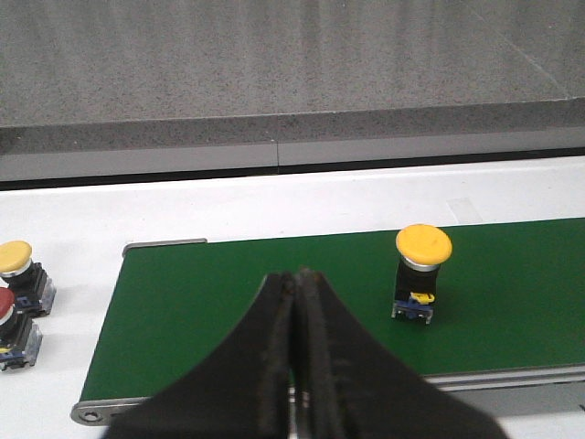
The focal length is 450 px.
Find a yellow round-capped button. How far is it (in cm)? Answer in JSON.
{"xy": [421, 242], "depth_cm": 32.8}
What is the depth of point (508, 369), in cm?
32.6
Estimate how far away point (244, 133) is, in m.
0.581
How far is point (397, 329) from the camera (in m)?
0.352
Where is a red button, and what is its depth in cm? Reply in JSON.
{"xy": [6, 296], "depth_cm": 38.0}
